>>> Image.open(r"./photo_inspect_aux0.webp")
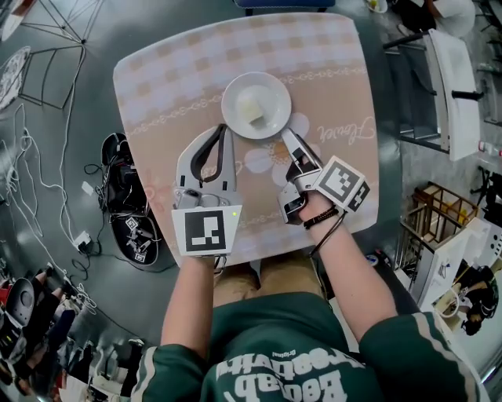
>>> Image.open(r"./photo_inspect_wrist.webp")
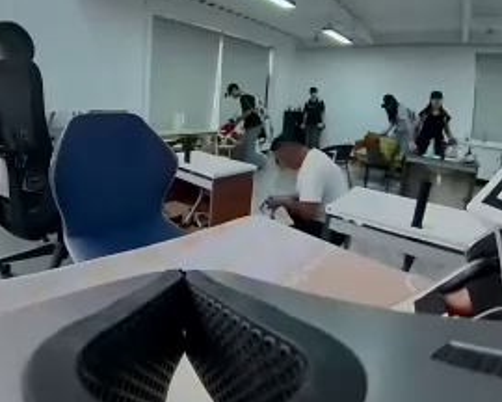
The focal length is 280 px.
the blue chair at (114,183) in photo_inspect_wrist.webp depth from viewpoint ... 0.9 m.
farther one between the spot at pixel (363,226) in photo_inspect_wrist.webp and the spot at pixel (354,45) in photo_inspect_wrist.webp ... The spot at pixel (354,45) in photo_inspect_wrist.webp.
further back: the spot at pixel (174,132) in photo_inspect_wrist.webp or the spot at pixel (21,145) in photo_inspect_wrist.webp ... The spot at pixel (174,132) in photo_inspect_wrist.webp.
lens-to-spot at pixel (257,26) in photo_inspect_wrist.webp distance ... 5.1 m.
